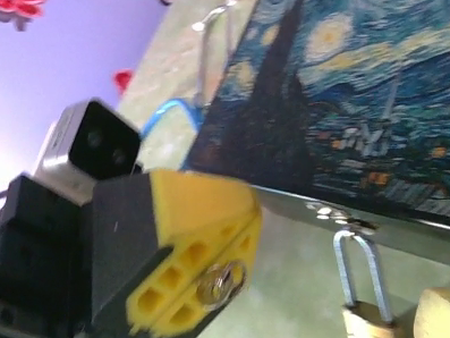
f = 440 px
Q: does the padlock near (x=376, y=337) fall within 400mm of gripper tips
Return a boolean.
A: true
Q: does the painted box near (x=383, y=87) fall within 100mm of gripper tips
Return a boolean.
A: false
